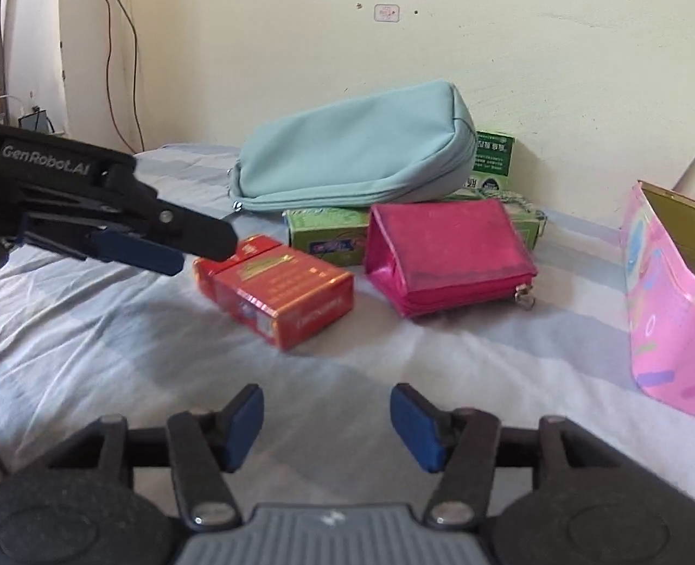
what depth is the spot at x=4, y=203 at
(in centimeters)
Maybe 10.9 centimeters.
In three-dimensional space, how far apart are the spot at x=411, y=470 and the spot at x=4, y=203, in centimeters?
~18.7 centimeters
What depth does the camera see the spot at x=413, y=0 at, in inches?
Depth: 15.5 inches.
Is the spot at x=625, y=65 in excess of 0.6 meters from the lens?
no
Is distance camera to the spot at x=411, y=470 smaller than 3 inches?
no
